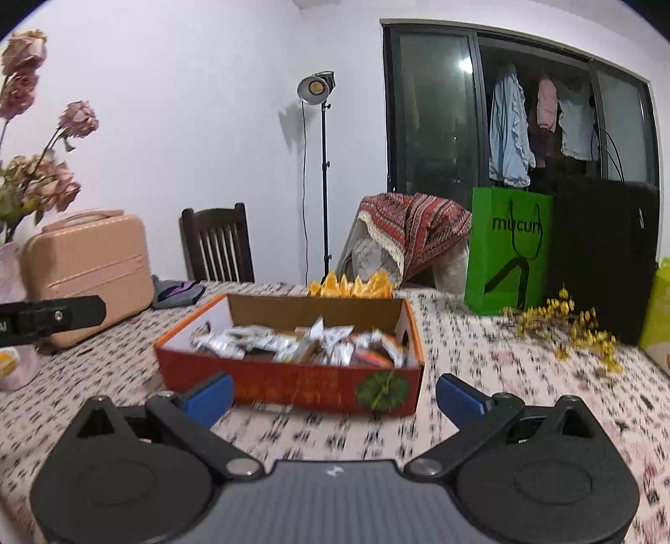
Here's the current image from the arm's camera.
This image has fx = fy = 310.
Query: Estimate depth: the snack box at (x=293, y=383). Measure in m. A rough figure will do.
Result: 0.33
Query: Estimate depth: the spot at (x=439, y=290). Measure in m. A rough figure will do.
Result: 1.31
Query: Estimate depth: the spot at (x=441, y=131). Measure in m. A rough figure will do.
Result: 1.79
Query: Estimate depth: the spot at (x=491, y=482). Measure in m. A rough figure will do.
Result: 0.05
